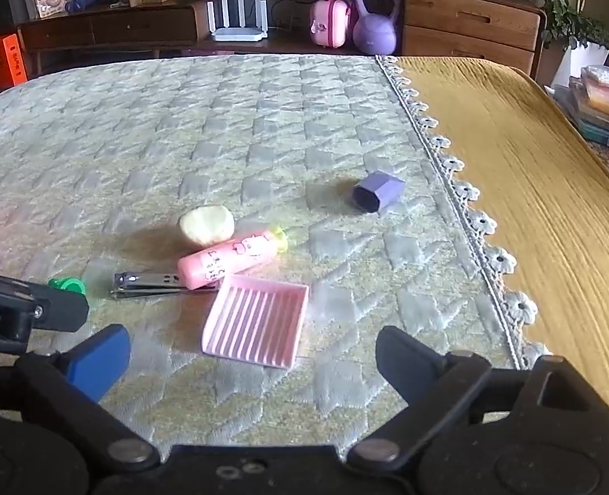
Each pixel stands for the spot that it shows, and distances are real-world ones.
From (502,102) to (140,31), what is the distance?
1721mm

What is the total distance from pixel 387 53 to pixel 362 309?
1.475 m

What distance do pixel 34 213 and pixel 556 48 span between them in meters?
1.616

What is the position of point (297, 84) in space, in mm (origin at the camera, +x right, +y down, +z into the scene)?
(-5, -171, 419)

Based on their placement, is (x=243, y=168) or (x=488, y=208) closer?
(x=488, y=208)

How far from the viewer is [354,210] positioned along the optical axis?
265 millimetres

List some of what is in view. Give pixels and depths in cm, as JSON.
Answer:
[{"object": "pink scoop", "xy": [256, 321], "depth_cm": 19.7}, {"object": "wooden sideboard", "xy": [467, 14], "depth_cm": 124.1}, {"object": "yellow tablecloth", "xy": [573, 214], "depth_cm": 27.2}]

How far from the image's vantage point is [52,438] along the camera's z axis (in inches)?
2.03

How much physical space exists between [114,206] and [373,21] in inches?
56.48

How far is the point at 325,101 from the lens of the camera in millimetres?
387

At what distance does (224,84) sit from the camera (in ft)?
1.375

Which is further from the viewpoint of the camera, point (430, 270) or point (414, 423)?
point (430, 270)

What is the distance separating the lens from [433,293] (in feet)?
0.708

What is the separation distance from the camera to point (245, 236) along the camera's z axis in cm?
21.7

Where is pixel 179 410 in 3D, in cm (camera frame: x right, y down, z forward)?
(-5.1, 7.0, 16.3)

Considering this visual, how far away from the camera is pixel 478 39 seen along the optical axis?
4.221ft

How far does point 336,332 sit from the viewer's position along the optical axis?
0.644ft

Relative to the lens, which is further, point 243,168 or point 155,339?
point 243,168
